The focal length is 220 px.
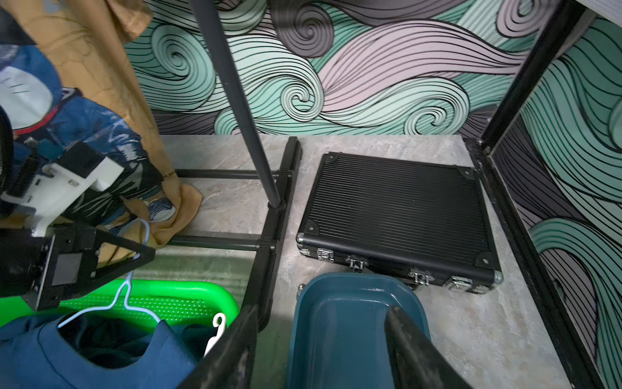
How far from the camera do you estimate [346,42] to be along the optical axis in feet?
1.47

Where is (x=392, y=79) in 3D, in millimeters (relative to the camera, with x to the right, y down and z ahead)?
(168, -234, 486)

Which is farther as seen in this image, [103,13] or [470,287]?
[103,13]

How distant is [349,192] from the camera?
396 mm

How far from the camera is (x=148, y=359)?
0.24m

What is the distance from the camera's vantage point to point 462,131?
1.790 ft

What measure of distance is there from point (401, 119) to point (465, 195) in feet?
0.83

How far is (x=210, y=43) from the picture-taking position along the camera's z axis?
0.710ft

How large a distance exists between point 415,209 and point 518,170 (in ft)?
0.94

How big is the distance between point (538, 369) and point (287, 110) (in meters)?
0.63

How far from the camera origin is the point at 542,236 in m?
0.40

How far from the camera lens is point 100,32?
1.080 feet

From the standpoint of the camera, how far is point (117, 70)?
35.7 cm

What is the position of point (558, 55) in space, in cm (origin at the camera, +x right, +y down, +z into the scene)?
(42.0, -22.3, 37.8)

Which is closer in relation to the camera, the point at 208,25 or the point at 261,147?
the point at 208,25

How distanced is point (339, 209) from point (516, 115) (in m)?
0.44

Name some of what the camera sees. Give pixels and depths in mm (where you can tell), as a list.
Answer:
- black ribbed case (397,216): 358 mm
- pale wire hanger (128,292)
- teal tray (336,336): 314 mm
